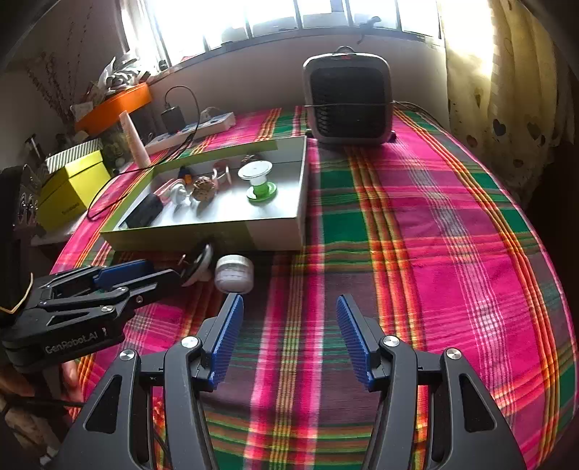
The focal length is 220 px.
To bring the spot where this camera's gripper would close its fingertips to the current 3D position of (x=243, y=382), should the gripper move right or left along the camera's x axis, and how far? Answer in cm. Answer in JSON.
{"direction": "left", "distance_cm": 2.8}

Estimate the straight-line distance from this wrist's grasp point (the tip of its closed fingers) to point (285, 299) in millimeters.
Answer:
21

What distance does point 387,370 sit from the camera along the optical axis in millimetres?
64

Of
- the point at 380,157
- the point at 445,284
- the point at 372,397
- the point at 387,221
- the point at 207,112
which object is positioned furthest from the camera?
the point at 207,112

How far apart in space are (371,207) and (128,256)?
267 mm

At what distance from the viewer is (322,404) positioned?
100mm

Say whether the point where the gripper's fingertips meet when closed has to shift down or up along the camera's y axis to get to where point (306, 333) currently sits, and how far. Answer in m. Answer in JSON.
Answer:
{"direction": "down", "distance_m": 0.020}

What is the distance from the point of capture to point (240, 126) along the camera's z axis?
43.6cm

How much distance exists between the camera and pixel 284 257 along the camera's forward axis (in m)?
0.174

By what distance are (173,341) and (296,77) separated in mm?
632

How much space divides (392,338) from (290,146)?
24.0 cm

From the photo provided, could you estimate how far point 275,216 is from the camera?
0.679ft

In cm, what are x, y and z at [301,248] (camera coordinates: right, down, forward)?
(1.0, 0.5, 17.4)

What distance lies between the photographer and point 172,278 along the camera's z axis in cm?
14.1

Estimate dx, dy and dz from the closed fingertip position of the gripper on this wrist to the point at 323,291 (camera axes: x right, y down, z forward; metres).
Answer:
(0.023, -0.003, 0.020)

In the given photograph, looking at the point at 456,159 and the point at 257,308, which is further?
the point at 456,159

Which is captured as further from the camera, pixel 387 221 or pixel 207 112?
pixel 207 112

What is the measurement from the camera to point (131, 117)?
1.567 feet

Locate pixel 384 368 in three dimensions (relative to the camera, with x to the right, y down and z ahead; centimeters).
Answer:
(3.5, 4.5, 6.5)

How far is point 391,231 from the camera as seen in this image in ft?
0.565

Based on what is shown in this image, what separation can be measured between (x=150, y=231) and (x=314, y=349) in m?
0.170

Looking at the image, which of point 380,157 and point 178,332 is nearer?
point 178,332

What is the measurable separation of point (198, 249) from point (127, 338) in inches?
4.21

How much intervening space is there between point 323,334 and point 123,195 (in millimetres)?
420

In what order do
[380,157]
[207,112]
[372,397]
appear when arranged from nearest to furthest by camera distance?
[372,397] → [380,157] → [207,112]

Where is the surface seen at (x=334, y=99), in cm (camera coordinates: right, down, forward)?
(5.8, -17.9, 23.5)

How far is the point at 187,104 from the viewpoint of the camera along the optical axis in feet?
1.808
